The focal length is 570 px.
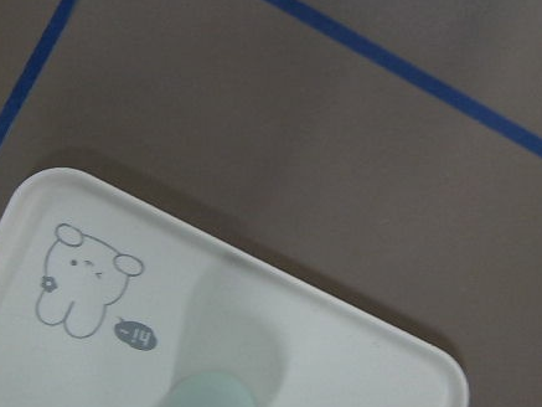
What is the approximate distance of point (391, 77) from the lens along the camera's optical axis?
346 millimetres

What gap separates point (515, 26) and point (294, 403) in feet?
0.883

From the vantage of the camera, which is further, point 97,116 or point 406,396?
point 406,396

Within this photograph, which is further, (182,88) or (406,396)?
(406,396)

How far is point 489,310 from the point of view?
0.366 m

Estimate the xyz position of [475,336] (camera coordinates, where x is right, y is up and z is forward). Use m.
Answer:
(0.129, -0.084, 0.368)

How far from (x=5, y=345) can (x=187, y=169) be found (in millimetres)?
161

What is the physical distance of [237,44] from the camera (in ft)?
1.121

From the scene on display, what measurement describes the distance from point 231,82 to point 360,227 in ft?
0.393

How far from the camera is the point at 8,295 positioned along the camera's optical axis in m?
0.357

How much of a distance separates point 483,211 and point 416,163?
52 mm

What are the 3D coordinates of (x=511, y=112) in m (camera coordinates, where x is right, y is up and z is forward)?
(0.147, 0.056, 0.349)

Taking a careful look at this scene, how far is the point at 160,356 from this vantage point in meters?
0.364

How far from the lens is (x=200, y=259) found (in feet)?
1.167

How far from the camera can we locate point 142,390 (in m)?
0.367

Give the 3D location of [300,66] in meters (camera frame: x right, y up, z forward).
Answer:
(0.018, 0.083, 0.344)

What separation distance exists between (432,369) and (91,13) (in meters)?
0.304

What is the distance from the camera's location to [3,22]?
1.111ft

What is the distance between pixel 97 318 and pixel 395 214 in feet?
0.646

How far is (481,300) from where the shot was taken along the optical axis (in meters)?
0.365
